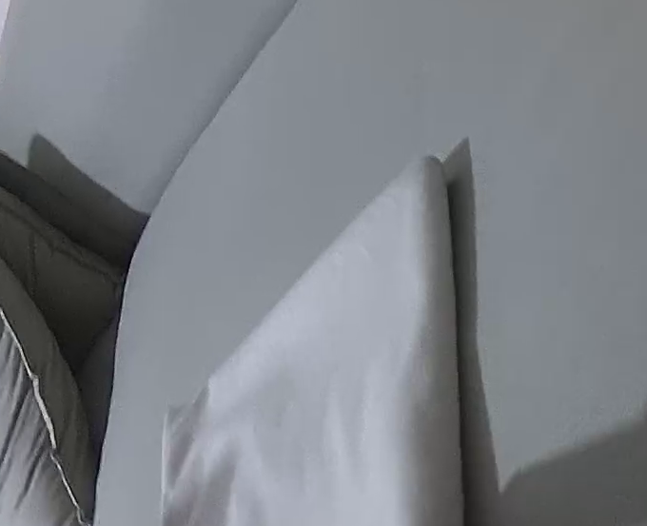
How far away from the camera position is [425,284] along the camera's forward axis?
0.215 m

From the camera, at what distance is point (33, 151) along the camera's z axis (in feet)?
2.583

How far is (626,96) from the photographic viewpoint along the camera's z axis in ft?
0.579

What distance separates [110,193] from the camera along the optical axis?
0.796 m

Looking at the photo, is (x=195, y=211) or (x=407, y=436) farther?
(x=195, y=211)

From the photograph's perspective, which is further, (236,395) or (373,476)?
(236,395)

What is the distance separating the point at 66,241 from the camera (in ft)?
2.842

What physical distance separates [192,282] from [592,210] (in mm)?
381

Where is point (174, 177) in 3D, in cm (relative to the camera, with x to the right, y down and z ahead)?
(-14.5, -8.7, 68.3)

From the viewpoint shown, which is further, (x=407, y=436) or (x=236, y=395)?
(x=236, y=395)

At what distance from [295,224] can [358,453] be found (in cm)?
18.0

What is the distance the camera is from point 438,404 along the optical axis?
0.628 feet

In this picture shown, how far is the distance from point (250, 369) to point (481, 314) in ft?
0.423

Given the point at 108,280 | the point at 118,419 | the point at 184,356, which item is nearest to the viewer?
the point at 184,356

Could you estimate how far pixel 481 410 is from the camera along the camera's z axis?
182 mm

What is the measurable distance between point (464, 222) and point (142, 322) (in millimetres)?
481

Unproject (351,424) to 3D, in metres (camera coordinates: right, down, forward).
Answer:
(0.008, 0.049, 0.212)

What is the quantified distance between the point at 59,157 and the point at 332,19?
1.556 ft

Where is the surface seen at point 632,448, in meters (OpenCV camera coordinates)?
(0.063, 0.036, 0.131)

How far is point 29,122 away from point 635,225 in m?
0.734

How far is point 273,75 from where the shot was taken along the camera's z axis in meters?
0.481

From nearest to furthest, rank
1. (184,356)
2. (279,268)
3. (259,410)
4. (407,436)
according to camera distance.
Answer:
(407,436) < (259,410) < (279,268) < (184,356)

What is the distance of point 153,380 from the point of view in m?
0.550
